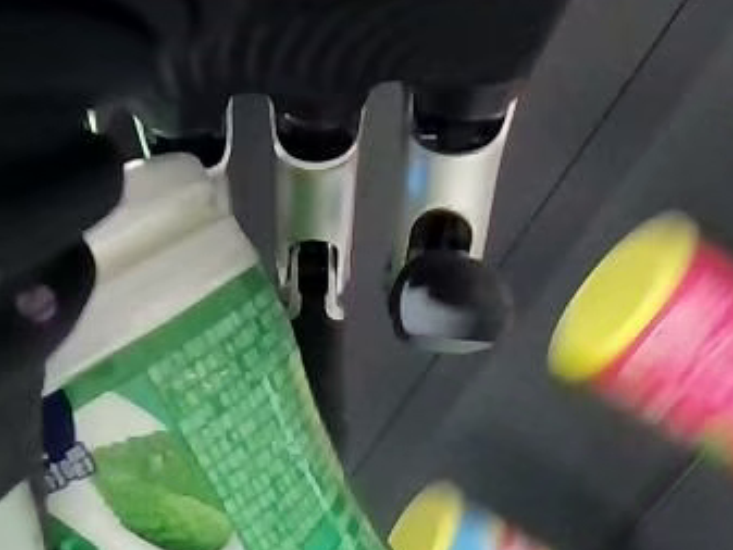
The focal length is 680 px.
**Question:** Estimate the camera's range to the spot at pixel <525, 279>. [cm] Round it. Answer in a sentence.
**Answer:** The distance between the lens and the spot at pixel <525, 279> is 53 cm.

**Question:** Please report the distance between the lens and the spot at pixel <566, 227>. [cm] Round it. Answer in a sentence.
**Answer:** From where the picture was taken, the spot at pixel <566, 227> is about 52 cm away.

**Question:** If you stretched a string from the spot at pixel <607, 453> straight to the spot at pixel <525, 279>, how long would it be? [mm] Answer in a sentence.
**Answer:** The estimated distance from the spot at pixel <525, 279> to the spot at pixel <607, 453> is 157 mm.

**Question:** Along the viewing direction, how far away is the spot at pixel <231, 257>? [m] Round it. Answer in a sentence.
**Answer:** The camera is separated from the spot at pixel <231, 257> by 0.11 m.

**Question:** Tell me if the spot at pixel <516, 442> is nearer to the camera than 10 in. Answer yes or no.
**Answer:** no

